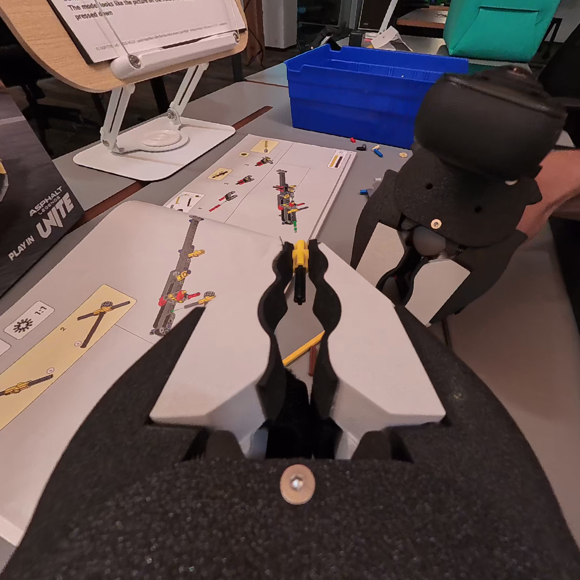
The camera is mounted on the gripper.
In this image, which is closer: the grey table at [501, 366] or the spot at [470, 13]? The grey table at [501, 366]
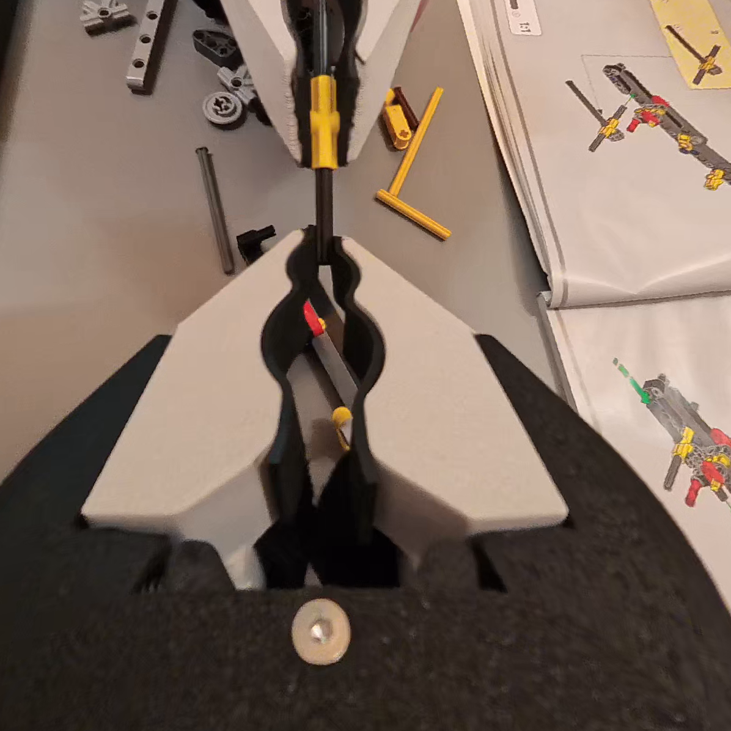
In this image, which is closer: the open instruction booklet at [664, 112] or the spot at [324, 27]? The spot at [324, 27]
